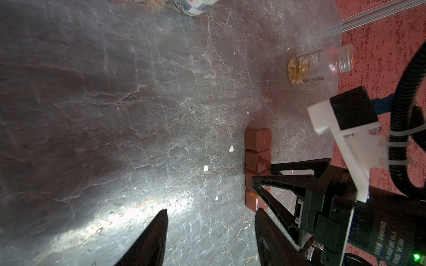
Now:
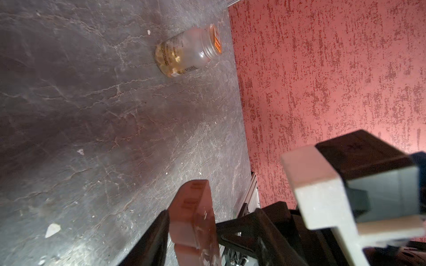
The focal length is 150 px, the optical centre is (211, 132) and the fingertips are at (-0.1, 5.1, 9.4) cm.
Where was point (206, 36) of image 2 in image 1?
[344, 54]
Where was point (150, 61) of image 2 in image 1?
[284, 69]
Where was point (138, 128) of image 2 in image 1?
[270, 112]
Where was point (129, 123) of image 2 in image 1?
[267, 106]
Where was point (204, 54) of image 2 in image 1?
[336, 68]
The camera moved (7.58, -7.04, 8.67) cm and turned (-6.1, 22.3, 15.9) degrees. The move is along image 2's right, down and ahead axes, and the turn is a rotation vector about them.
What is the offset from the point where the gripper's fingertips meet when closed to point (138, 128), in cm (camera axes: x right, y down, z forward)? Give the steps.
In image 1: (270, 112)
Lens distortion: small
Without the rotation = (270, 112) rotated by (6.1, -22.3, -15.9) degrees = (201, 90)
Parallax in x = 201 - 138 = 63 px
Pixels from centre = 201 - 211 = -10 px
Depth = (focal length * move right - pixels from centre * move ahead) / parallax = (150 * 7.58 - (-10) * 8.67) / 63 = (1137 - (-86.7)) / 63 = 1223.7 / 63 = 19.4 cm
Right of the camera = (x - centre x) * depth / focal length = (138 - 211) * 19.4 / 150 = -9.4 cm
Down from the camera = (y - centre y) * depth / focal length = (128 - 132) * 19.4 / 150 = -0.5 cm
Offset = (right, down, depth) - fingertips = (-9.4, -0.5, 19.4) - (-0.1, 5.1, 9.4) = (-9.3, -5.6, 10.0) cm
Between the fingers? no
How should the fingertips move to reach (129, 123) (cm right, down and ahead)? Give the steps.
In image 1: (267, 106)
Lens distortion: small
Without the rotation = (267, 106) rotated by (6.1, -22.3, -15.9) degrees = (196, 85)
Parallax in x = 196 - 129 = 67 px
Pixels from centre = 196 - 211 = -15 px
Depth = (focal length * move right - pixels from centre * move ahead) / parallax = (150 * 7.58 - (-15) * 8.67) / 67 = (1137 - (-130.05)) / 67 = 1267.05 / 67 = 18.9 cm
Right of the camera = (x - centre x) * depth / focal length = (129 - 211) * 18.9 / 150 = -10.3 cm
Down from the camera = (y - centre y) * depth / focal length = (123 - 132) * 18.9 / 150 = -1.1 cm
Offset = (right, down, depth) - fingertips = (-10.3, -1.1, 18.9) - (-0.1, 5.1, 9.4) = (-10.2, -6.2, 9.5) cm
Between the fingers? no
